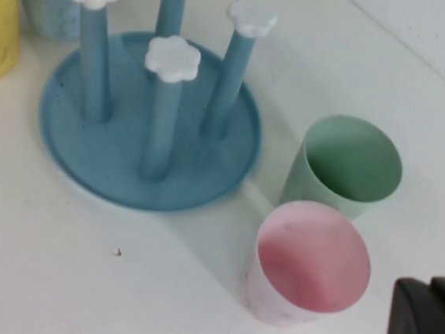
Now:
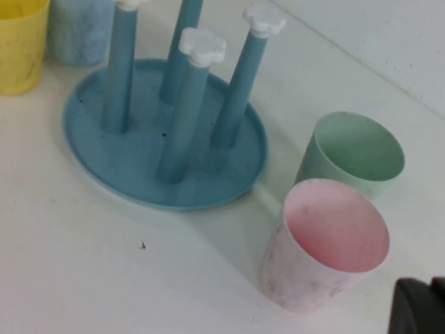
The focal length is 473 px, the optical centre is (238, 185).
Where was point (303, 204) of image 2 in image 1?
[285, 223]
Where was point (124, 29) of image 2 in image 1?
[93, 25]
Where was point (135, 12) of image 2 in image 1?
[104, 9]
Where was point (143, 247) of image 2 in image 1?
[118, 254]
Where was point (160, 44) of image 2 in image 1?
[153, 9]
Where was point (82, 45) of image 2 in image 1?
[62, 21]
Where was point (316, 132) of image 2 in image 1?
[306, 140]
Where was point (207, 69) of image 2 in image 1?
[179, 83]
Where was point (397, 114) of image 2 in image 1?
[412, 92]
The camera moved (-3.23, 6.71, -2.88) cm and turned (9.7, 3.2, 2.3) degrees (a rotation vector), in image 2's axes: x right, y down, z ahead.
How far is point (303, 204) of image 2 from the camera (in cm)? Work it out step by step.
Match in image 1: (285, 223)
Lens distortion: small
Corrected for the turn = (285, 223) rotated by (-9.7, -3.2, -2.3) degrees = (262, 304)
Shift in y = 304 - 204 = 100 px
Pixels from centre = 304 - 185 = 119 px
Depth = (focal length * move down - pixels from centre * move ahead) / shift = (473 * 6.71 - 119 * (-2.88)) / 100 = (3173.83 - (-342.72)) / 100 = 3516.55 / 100 = 35.2 cm
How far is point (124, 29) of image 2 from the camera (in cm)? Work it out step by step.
Match in image 1: (93, 25)
Lens distortion: small
Corrected for the turn = (93, 25) rotated by (-9.7, -3.2, -2.3) degrees = (65, 114)
Shift in y = 114 - 29 = 85 px
Pixels from centre = 114 - 185 = -71 px
Depth = (focal length * move down - pixels from centre * move ahead) / shift = (473 * 6.71 - (-71) * (-2.88)) / 85 = (3173.83 - 204.48) / 85 = 2969.35 / 85 = 34.9 cm
